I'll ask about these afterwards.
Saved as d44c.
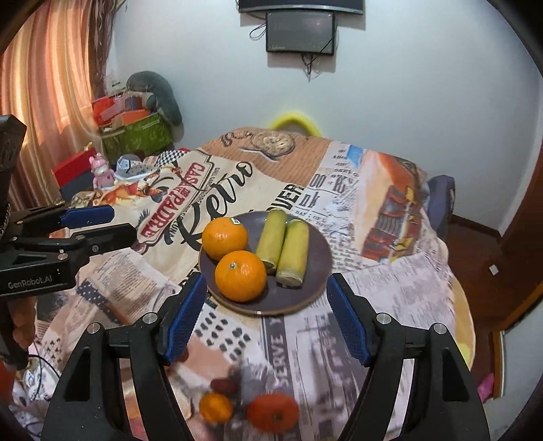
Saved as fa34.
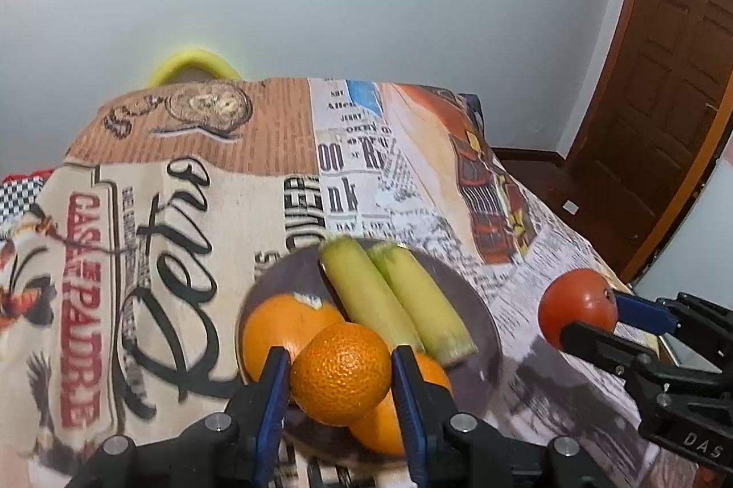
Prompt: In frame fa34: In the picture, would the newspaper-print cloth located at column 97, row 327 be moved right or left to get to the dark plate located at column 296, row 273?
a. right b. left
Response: a.

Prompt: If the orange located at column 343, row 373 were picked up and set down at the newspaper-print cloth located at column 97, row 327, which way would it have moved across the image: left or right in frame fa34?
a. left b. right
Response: a.

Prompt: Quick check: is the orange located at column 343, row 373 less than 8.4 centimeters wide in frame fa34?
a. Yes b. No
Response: a.

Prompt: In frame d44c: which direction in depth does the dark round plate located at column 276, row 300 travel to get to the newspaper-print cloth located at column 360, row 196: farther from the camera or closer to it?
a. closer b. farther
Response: b.

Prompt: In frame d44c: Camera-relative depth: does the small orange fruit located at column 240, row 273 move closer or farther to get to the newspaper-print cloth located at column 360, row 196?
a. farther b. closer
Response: a.

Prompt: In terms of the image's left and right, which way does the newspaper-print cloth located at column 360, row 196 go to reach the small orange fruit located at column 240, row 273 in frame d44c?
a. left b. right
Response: a.

